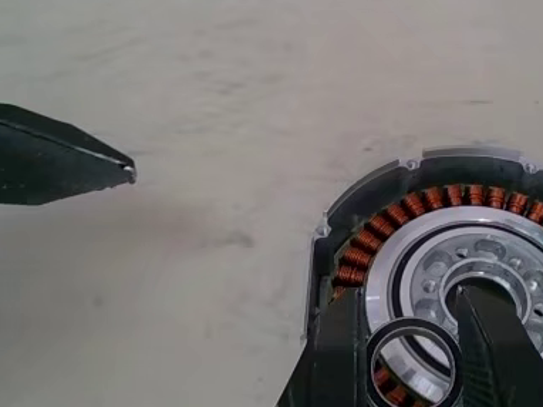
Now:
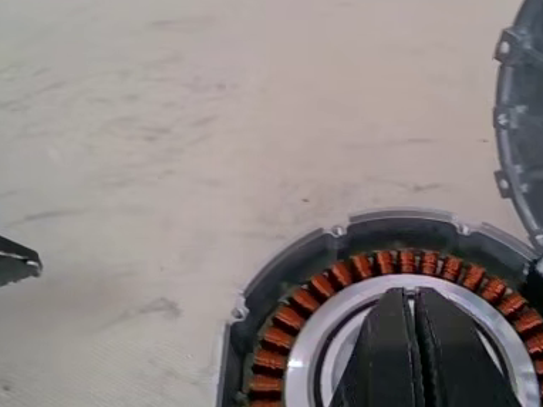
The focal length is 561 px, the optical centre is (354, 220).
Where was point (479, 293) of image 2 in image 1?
out of view
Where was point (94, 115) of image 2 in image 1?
[171, 70]
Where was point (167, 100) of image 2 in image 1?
[238, 58]
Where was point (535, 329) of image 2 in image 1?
out of view
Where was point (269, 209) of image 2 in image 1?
[337, 157]
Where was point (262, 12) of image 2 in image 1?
out of view
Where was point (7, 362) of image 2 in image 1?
[98, 280]
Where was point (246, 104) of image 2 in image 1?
[313, 63]
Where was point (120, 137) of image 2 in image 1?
[195, 89]
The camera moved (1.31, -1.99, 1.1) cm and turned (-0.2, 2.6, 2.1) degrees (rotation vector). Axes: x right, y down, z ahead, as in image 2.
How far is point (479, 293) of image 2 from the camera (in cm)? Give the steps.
Same point in image 1: out of view, so can't triangulate
Depth ≈ 14.8 cm
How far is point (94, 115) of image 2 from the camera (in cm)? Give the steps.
Same point in image 1: (171, 70)
Lens distortion: small
Corrected for the turn = (171, 70) rotated by (0.2, -2.6, -2.1) degrees = (137, 73)
Parallax in x = 137 − 94 = 43 px
Pixels from centre = 137 − 354 = -217 px
Depth = (focal length × move right − pixels from centre × move ahead) / parallax = (561 × 1.31 − (-217) × 1.1) / 43 = (734.91 − (-238.7)) / 43 = 973.61 / 43 = 22.6 cm
